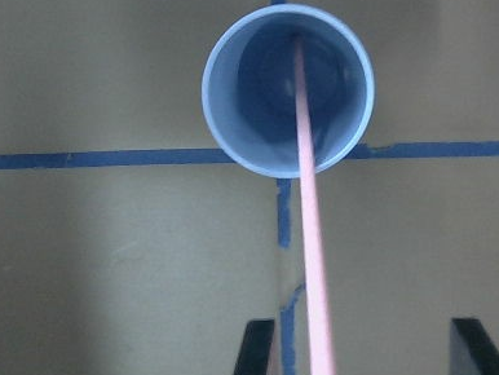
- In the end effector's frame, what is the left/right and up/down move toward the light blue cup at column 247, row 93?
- You'd move 54 mm to the left and 61 mm up.
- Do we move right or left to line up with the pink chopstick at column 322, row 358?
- That's left.
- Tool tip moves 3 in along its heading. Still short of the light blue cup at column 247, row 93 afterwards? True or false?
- True.
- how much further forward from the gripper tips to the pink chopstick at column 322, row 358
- About 39 mm, forward only.
